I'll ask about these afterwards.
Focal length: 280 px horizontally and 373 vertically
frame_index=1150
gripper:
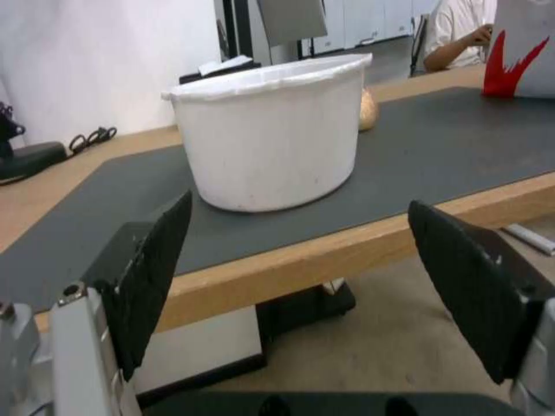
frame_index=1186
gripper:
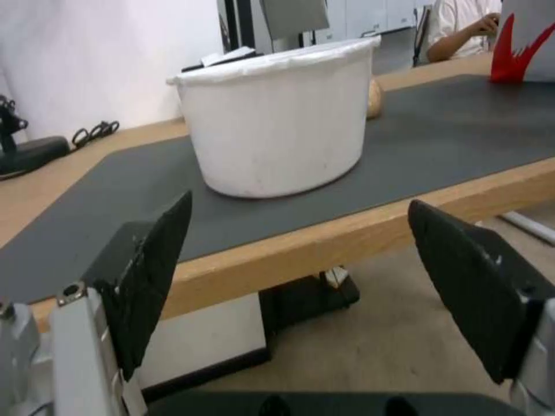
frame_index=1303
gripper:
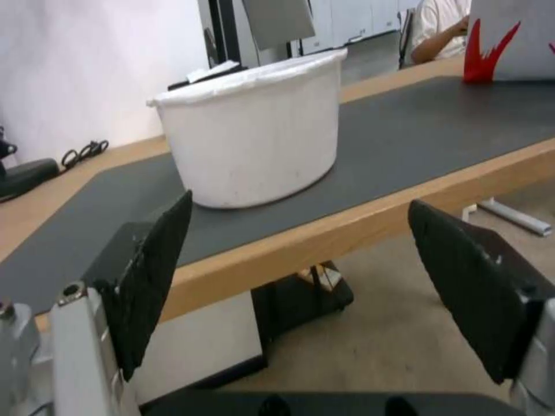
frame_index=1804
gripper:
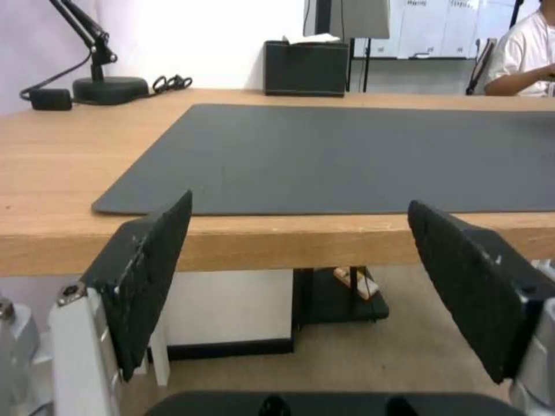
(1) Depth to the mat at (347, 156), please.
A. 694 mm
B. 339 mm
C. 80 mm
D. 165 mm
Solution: B. 339 mm
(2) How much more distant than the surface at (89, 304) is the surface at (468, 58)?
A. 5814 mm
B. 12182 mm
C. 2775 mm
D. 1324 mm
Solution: C. 2775 mm
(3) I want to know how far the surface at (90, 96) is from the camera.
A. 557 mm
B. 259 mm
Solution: A. 557 mm
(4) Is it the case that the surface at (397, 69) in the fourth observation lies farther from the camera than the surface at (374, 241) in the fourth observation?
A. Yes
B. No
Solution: A. Yes
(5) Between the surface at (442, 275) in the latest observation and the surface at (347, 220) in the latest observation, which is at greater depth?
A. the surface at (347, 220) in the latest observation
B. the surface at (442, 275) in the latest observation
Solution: A. the surface at (347, 220) in the latest observation
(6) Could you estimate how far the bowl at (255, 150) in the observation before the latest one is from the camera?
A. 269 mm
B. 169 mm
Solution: A. 269 mm
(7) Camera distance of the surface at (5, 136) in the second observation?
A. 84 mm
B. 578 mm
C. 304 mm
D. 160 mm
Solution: B. 578 mm
